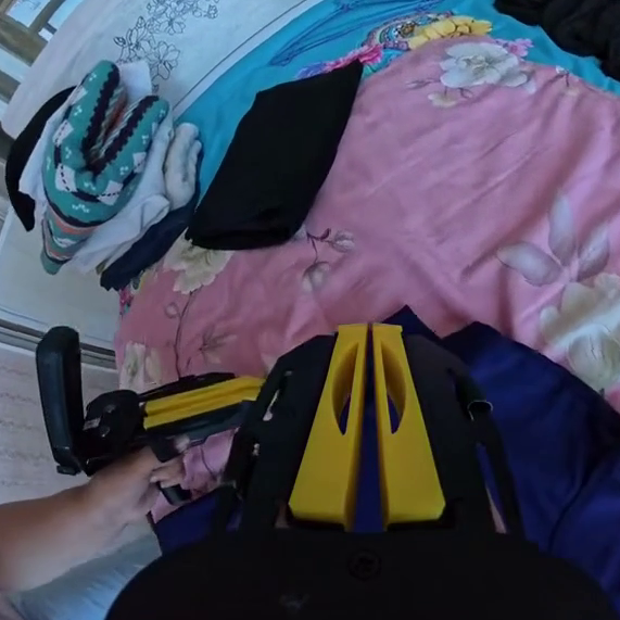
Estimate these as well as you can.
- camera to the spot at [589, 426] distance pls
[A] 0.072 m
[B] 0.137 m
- B
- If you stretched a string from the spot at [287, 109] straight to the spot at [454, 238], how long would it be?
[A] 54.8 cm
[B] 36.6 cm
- B
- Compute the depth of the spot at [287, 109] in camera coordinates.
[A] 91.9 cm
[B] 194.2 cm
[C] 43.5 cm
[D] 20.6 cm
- C
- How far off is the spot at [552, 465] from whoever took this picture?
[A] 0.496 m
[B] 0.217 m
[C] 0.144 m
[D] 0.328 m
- C
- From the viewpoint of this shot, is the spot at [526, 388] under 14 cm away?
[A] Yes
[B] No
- B
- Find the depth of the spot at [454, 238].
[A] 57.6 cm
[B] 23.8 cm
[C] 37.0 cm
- B
